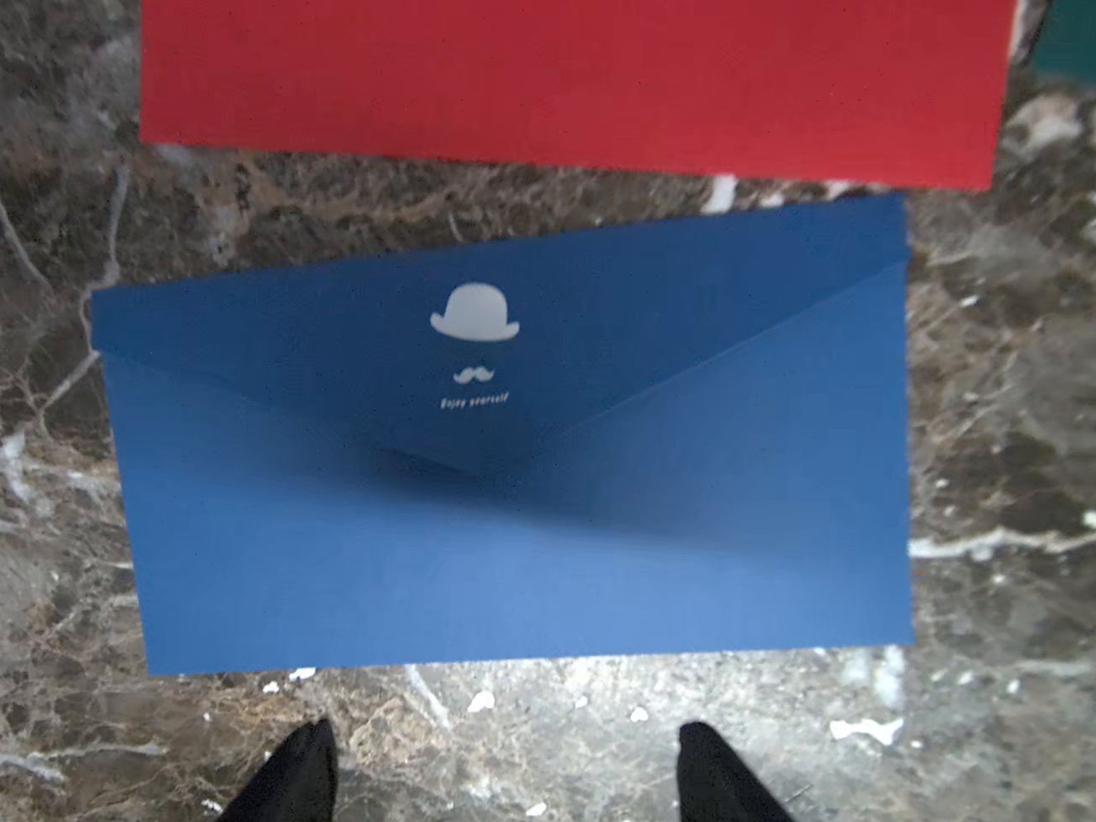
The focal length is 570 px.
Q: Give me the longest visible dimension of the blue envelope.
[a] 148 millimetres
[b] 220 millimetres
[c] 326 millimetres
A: [b] 220 millimetres
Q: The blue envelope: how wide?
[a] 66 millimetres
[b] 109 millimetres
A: [b] 109 millimetres
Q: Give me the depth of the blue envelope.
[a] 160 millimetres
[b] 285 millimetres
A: [a] 160 millimetres
